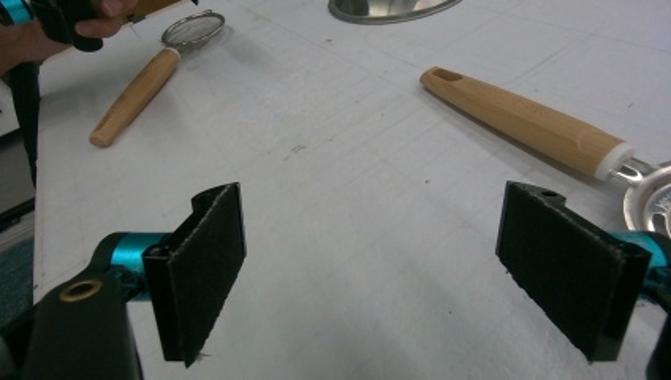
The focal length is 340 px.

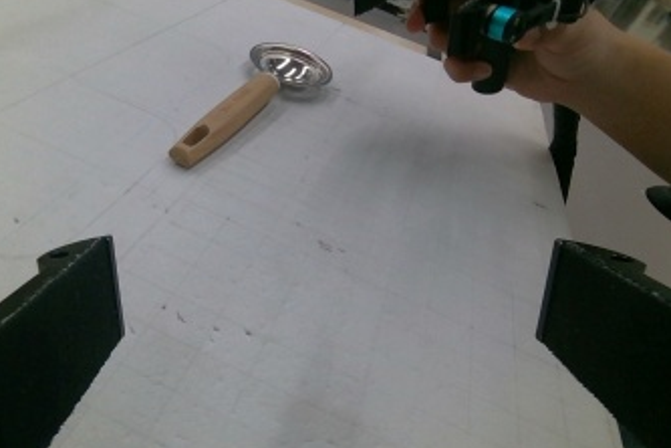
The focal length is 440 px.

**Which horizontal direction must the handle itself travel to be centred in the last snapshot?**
Right.

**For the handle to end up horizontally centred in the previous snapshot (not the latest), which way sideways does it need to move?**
Left.

